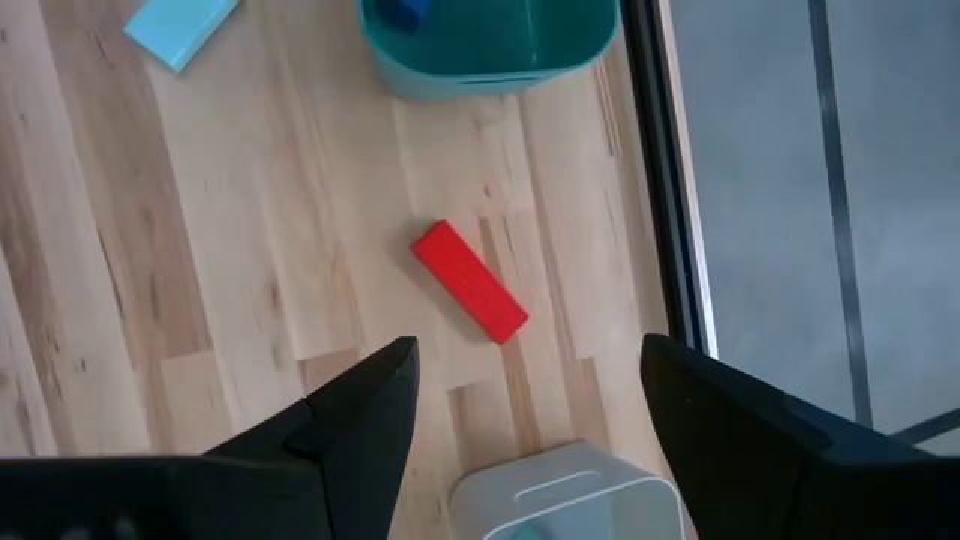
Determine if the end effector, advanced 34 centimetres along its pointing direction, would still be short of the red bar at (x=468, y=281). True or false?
False
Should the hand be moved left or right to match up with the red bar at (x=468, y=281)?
Left
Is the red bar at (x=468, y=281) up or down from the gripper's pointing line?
Down
